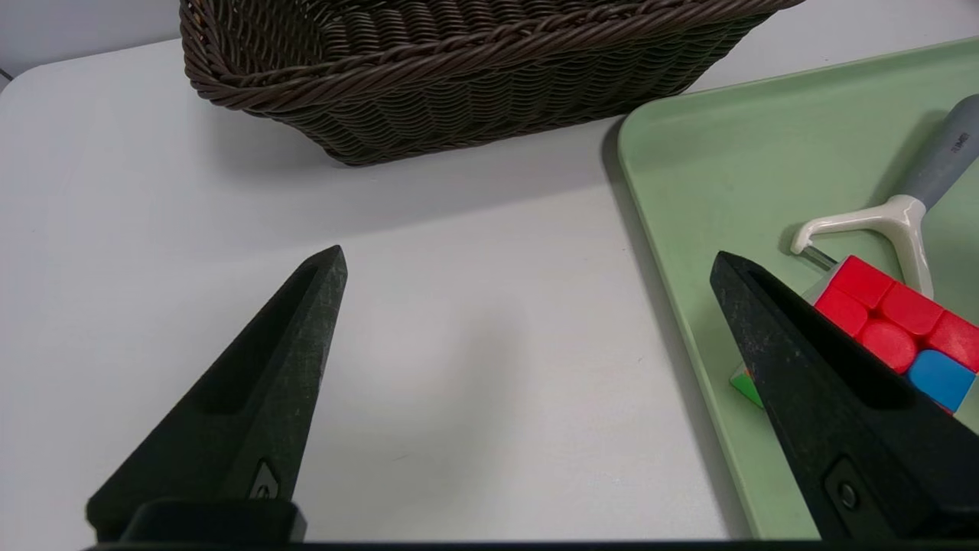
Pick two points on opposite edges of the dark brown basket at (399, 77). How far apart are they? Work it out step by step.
Actual size ≈ 26.4 cm
Edge pixels: (191, 82), (691, 82)
Apparent size = 691 − 191 = 500 px
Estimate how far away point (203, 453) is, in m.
0.066
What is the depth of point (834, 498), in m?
0.079
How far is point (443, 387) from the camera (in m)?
0.248
